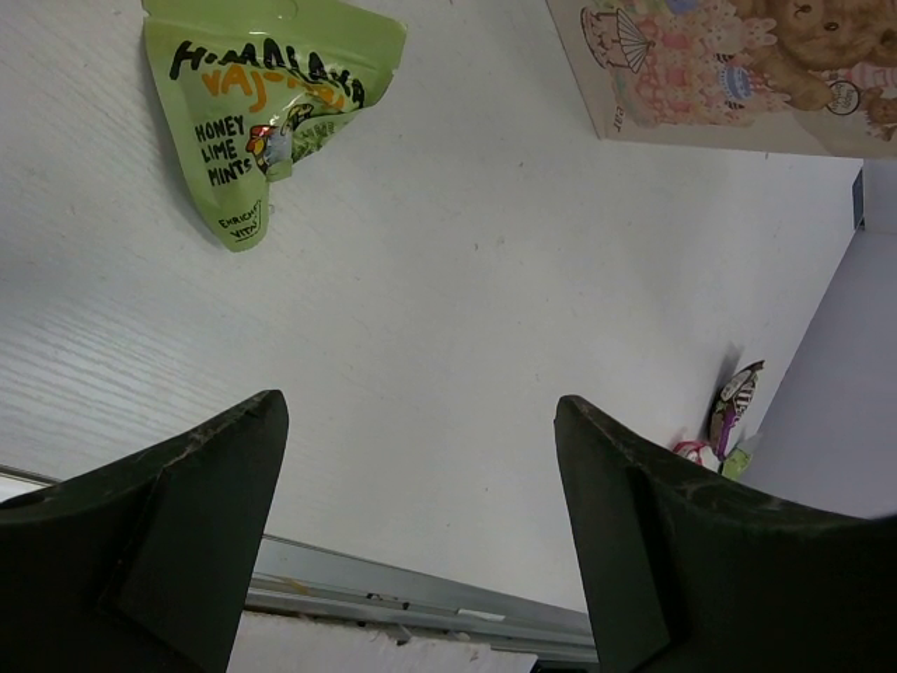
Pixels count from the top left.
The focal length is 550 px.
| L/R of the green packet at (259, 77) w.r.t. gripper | Left |
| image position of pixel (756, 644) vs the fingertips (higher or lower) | Lower |
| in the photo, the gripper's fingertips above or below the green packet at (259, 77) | Below |
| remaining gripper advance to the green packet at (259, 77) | 4 inches |
